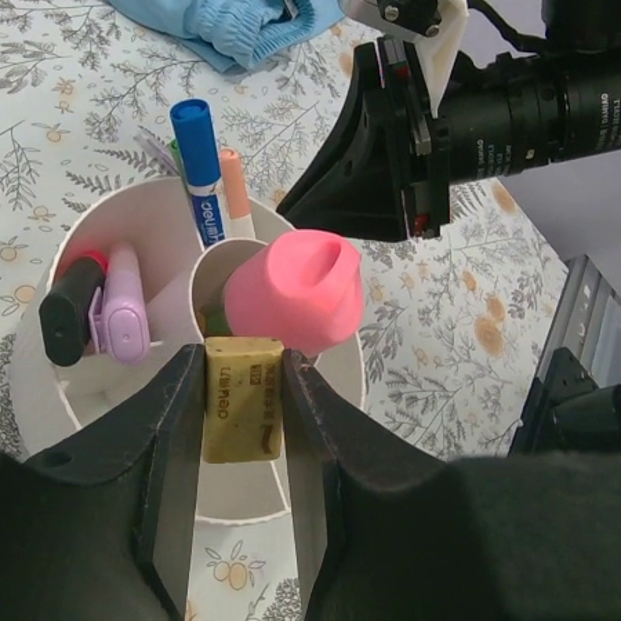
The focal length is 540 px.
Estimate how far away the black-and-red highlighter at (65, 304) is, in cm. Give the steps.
True size ≈ 1.4 cm
Opposite edges: (43, 299), (88, 311)
Size in pixels = √((88 - 43)² + (311 - 299)²) = 47 px
Distance from the camera = focal length · true size / size in pixels = 540 · 1.4 / 47 = 16.1 cm
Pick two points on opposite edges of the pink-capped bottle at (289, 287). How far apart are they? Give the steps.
True size ≈ 4.8 cm
Opposite edges: (228, 276), (363, 302)
Size in pixels = √((363 - 228)² + (302 - 276)²) = 137 px
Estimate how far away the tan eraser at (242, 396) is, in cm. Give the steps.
True size ≈ 3.4 cm
Opposite edges: (241, 462), (243, 337)
Size in pixels = √((243 - 241)² + (462 - 337)²) = 125 px
Distance from the camera = focal length · true size / size in pixels = 540 · 3.4 / 125 = 14.7 cm
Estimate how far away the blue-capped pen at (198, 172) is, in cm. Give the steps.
True size ≈ 1.5 cm
Opposite edges: (182, 175), (220, 169)
Size in pixels = √((220 - 182)² + (175 - 169)²) = 38 px
Distance from the camera = focal length · true size / size in pixels = 540 · 1.5 / 38 = 21.3 cm
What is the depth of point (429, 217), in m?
0.301
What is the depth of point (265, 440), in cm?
14.5
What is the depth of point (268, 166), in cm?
42.7
